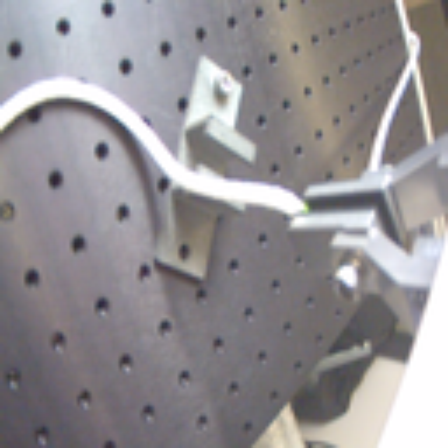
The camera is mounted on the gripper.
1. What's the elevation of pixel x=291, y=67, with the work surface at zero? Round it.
Pixel x=291, y=67 is 0 in above the work surface.
